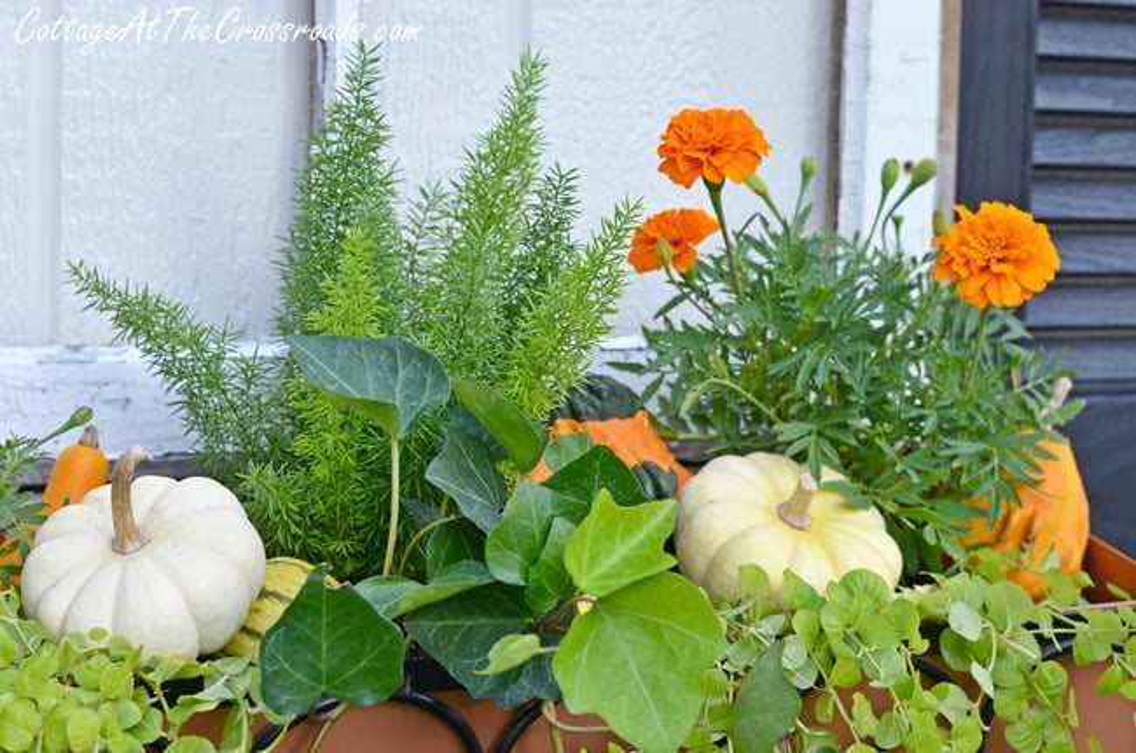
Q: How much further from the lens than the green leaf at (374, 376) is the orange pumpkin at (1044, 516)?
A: Relative to the green leaf at (374, 376), the orange pumpkin at (1044, 516) is further back by 162 mm.
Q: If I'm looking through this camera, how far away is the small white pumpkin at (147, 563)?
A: Along the camera's viewing axis, the small white pumpkin at (147, 563) is 716 mm out.
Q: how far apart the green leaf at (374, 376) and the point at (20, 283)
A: As the crow flies, the green leaf at (374, 376) to the point at (20, 283) is 270 mm.
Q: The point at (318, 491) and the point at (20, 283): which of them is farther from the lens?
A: When the point at (318, 491) and the point at (20, 283) are compared by camera distance, the farther is the point at (20, 283).
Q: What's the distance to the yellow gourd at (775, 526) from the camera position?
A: The yellow gourd at (775, 526) appears at a camera distance of 807 mm.
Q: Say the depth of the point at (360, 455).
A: The distance from the camera to the point at (360, 455) is 804 mm.
